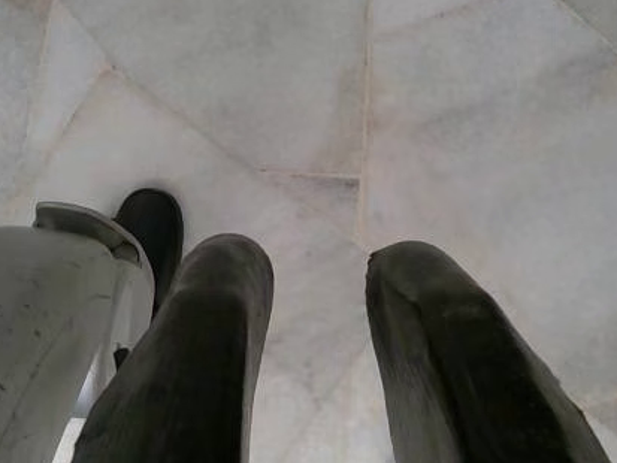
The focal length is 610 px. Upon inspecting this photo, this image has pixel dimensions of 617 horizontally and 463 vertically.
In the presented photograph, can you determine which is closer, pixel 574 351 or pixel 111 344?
pixel 111 344

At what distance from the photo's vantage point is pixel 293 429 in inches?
27.21

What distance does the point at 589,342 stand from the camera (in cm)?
72.5

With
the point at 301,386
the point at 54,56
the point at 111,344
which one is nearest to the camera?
the point at 111,344

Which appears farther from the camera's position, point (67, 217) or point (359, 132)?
point (359, 132)

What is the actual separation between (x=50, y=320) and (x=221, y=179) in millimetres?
477

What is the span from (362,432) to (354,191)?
278 mm

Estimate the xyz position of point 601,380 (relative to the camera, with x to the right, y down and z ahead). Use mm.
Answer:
(346, 176, 732)

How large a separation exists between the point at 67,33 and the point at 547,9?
1.689 feet

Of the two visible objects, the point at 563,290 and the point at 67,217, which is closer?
the point at 67,217

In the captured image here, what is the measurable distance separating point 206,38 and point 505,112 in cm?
33.6

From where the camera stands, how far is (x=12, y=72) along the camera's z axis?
1.922 ft

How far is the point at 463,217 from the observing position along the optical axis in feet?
2.24

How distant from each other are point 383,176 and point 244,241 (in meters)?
0.58

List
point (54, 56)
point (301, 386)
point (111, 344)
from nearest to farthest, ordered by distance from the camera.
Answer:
point (111, 344) → point (54, 56) → point (301, 386)

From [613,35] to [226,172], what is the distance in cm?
46.2

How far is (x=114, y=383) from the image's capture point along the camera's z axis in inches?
2.40

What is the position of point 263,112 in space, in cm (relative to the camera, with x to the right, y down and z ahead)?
(-4.9, -12.5, 63.0)

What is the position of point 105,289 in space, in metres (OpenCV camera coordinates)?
(-0.079, 0.022, 0.228)

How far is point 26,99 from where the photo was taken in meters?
0.59

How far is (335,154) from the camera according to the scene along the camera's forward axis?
64.7cm

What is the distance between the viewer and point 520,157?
26.98 inches

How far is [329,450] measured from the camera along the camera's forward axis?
69.8 cm
